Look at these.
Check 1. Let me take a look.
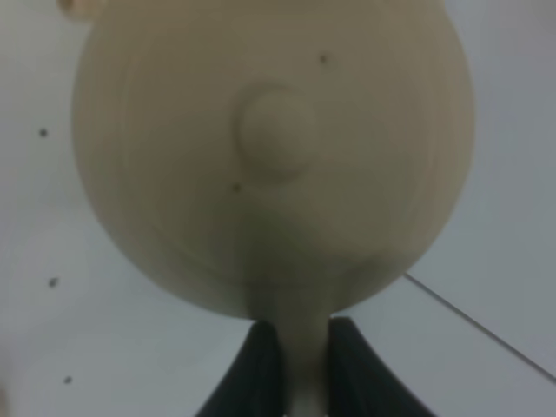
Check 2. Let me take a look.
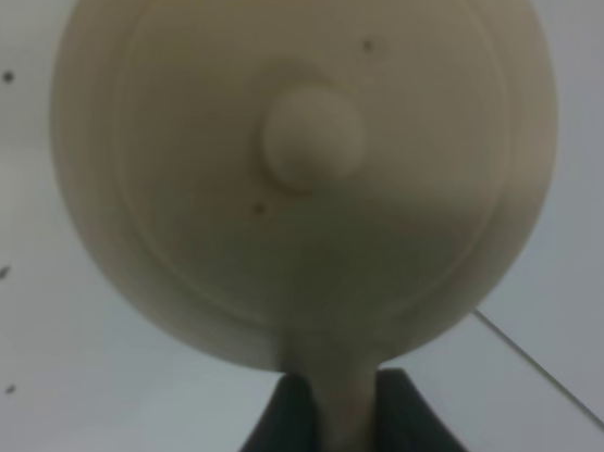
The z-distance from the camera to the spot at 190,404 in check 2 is 0.365 m.
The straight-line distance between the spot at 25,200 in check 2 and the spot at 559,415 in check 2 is 0.261 m.
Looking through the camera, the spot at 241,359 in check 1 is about 0.096 m away.
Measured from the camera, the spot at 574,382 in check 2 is 0.312 m away.
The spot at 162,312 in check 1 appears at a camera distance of 0.293 m.
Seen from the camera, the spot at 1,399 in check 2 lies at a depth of 0.261 m.
